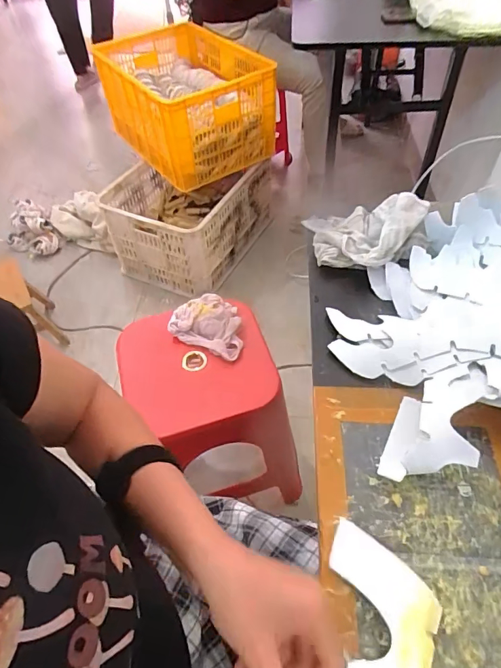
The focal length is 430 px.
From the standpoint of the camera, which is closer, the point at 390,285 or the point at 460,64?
the point at 390,285

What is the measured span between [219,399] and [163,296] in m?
0.859

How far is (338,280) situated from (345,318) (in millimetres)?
81

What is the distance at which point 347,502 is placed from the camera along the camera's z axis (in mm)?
388

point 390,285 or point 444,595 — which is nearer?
point 444,595

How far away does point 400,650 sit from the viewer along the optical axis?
30.5 cm

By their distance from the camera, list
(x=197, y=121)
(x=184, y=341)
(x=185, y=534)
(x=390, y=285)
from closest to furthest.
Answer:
1. (x=185, y=534)
2. (x=390, y=285)
3. (x=184, y=341)
4. (x=197, y=121)

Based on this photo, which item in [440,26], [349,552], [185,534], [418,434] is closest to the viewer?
[185,534]

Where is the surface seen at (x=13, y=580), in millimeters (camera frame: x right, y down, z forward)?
(-118, 123, 213)

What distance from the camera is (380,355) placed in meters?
0.477

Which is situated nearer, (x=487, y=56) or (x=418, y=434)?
(x=418, y=434)

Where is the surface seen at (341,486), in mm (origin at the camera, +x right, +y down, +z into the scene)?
(84, 141, 397)

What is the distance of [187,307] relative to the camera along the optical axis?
0.871m

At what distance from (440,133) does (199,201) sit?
913 millimetres

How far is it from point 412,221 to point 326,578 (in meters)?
0.434

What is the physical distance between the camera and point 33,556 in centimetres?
22.3

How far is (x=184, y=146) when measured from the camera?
4.445ft

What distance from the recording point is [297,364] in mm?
1406

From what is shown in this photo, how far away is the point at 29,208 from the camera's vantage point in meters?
1.731

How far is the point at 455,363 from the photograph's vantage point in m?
0.447

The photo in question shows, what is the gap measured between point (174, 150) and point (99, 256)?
55.6 centimetres

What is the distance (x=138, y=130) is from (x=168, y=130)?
11.79 inches

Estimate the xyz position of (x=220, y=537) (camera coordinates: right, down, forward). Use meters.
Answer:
(-0.023, 0.152, 0.321)
